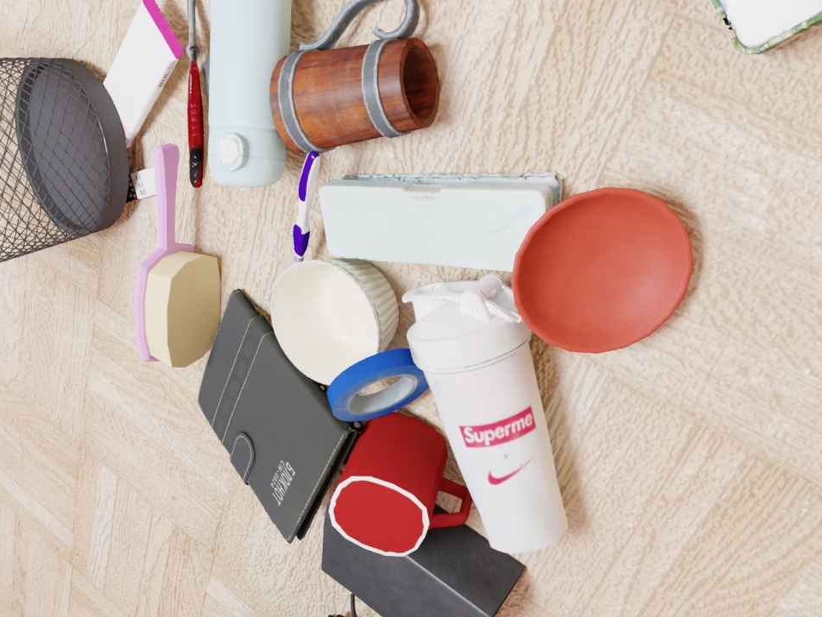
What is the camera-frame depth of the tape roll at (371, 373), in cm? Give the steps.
Edges: (329, 406), (421, 370)
Actual size across the view ≈ 8.4 cm
Size in the image = √((421 − 329)² + (406 − 370)²) = 99 px
Focal length ≈ 790 px
Depth = focal length × actual size ÷ size in the image = 790 × 8.4 ÷ 99 = 67.0 cm
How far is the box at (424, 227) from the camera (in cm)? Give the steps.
Edges: (319, 206), (559, 201)
Actual size across the view ≈ 19.1 cm
Size in the image = √((559 − 319)² + (206 − 201)²) = 240 px
Depth = focal length × actual size ÷ size in the image = 790 × 19.1 ÷ 240 = 62.9 cm
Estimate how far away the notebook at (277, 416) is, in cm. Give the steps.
Edges: (237, 289), (288, 542)
Actual size across the view ≈ 25.8 cm
Size in the image = √((288 − 237)² + (542 − 289)²) = 258 px
Depth = focal length × actual size ÷ size in the image = 790 × 25.8 ÷ 258 = 79.0 cm
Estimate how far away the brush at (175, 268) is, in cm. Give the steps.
Edges: (175, 144), (174, 367)
Actual size across the view ≈ 22.2 cm
Size in the image = √((175 − 174)² + (367 − 144)²) = 223 px
Depth = focal length × actual size ÷ size in the image = 790 × 22.2 ÷ 223 = 78.6 cm
